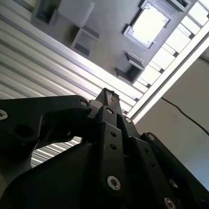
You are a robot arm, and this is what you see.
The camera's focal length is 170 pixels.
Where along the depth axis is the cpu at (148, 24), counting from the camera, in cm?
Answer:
About 27.9cm
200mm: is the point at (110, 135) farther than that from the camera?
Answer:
No
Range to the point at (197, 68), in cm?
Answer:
About 118.9cm
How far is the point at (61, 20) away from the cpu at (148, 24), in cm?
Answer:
About 14.5cm
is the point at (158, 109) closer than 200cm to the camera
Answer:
Yes
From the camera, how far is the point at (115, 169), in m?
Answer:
About 0.070m
